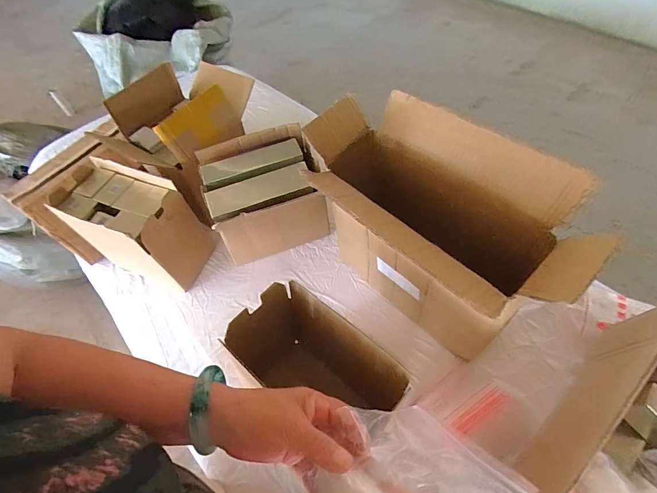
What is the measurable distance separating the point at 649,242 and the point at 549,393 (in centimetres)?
149.1

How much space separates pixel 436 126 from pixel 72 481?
574mm

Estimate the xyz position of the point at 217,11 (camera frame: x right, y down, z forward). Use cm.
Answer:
(-52.3, -110.0, 164.9)

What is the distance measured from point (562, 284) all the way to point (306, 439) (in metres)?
0.31

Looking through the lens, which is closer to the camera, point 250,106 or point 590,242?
point 590,242

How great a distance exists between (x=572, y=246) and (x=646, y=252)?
5.273 ft

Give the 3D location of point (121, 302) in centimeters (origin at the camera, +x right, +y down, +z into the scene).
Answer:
(-48.0, 12.9, 82.0)

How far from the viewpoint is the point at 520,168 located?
484mm

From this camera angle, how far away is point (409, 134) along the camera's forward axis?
1.956 ft

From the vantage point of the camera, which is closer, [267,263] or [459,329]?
[459,329]

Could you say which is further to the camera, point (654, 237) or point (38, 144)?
point (654, 237)

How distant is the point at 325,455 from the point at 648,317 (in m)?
0.53

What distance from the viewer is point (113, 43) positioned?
148.2 cm

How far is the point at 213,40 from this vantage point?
1.44 m

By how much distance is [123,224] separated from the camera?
66.9 cm

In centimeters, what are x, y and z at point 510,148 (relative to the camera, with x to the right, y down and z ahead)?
(25.2, -13.5, 48.6)

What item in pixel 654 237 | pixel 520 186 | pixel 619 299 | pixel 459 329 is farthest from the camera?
pixel 654 237

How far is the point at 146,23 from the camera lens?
1.59 metres

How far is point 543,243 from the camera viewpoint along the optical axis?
0.49 metres

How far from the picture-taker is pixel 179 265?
0.75 meters

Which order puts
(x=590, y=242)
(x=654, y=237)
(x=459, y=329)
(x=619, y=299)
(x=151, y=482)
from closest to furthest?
(x=151, y=482) < (x=590, y=242) < (x=459, y=329) < (x=619, y=299) < (x=654, y=237)

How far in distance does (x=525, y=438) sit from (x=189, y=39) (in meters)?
1.68

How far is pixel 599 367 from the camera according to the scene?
524 millimetres
